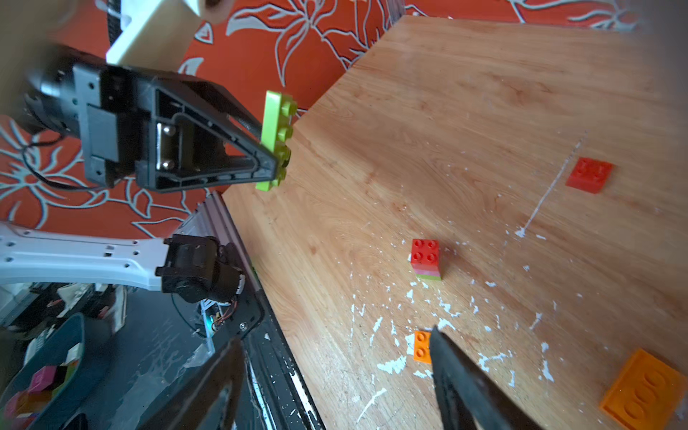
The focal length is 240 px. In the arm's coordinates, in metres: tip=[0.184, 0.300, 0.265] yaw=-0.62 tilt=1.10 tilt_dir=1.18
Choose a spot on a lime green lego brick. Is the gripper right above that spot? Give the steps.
Lime green lego brick: at (276, 137)
Where the gripper would land: (426, 370)
Gap right in the picture ≈ -0.039 m
Gap up in the picture ≈ 0.118 m
Picture right, in the arm's axes = (cos(yaw), sin(yaw)) = (cos(-0.62), sin(-0.62)) = (0.814, -0.581)
Picture up, in the arm's axes = (-sin(yaw), cos(yaw)) = (0.581, 0.814)
Move = gap right × picture right + gap up × picture up = -0.039 × (0.814, -0.581) + 0.118 × (0.581, 0.814) = (0.037, 0.119) m
Target = tip + move = (0.184, 0.300) + (0.037, 0.119) = (0.221, 0.419) m
Length of the move = √(0.037² + 0.119²) = 0.125 m
Lined up (within 0.02 m)? 0.125 ≥ 0.02, so no
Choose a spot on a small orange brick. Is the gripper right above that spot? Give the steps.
Small orange brick: at (421, 346)
Where the gripper would land: (426, 370)
Gap right in the picture ≈ 0.000 m
Gap up in the picture ≈ 0.024 m
Picture right, in the arm's axes = (cos(yaw), sin(yaw)) = (cos(-0.62), sin(-0.62)) = (0.814, -0.581)
Picture up, in the arm's axes = (-sin(yaw), cos(yaw)) = (0.581, 0.814)
Move = gap right × picture right + gap up × picture up = 0.000 × (0.814, -0.581) + 0.024 × (0.581, 0.814) = (0.014, 0.020) m
Target = tip + move = (0.184, 0.300) + (0.014, 0.020) = (0.198, 0.320) m
Length of the move = √(0.014² + 0.020²) = 0.024 m
Lined up (within 0.02 m)? 0.024 ≥ 0.02, so no
